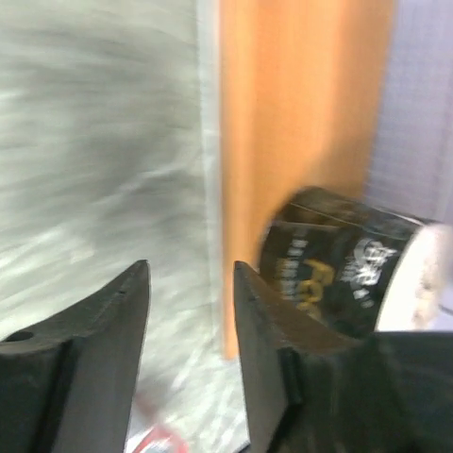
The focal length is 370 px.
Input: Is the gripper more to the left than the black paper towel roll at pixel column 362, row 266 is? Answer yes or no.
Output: yes
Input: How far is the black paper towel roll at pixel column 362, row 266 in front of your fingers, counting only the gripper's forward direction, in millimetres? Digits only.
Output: 42
